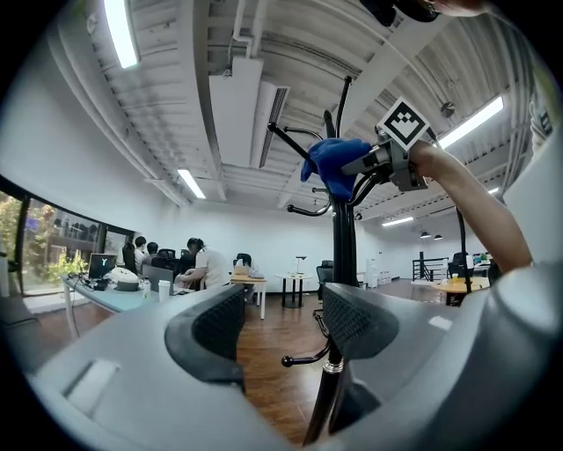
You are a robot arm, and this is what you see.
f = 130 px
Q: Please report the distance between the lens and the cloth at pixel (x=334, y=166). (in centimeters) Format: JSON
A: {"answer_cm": 24.1}
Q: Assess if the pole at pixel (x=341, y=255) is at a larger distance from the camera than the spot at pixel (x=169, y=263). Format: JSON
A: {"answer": false}
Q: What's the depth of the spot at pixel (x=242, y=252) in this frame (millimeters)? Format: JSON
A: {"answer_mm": 3510}
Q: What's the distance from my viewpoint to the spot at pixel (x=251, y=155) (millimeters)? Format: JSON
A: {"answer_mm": 1932}
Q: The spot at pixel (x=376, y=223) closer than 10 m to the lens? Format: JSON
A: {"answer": true}
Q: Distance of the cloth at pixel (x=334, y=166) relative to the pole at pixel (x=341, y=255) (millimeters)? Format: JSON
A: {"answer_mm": 181}
